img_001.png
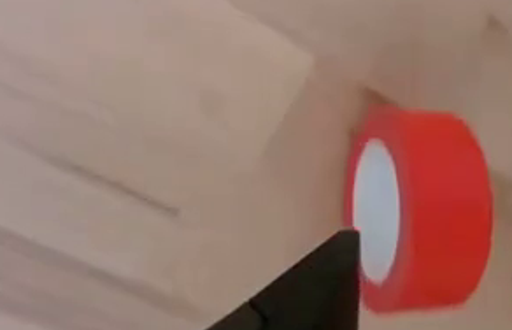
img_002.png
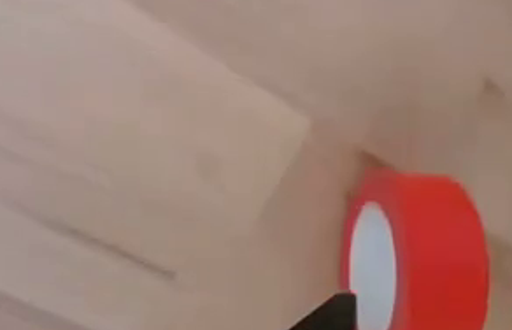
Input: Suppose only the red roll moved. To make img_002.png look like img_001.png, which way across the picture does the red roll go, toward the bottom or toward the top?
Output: toward the top
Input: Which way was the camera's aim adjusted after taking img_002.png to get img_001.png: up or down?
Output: down
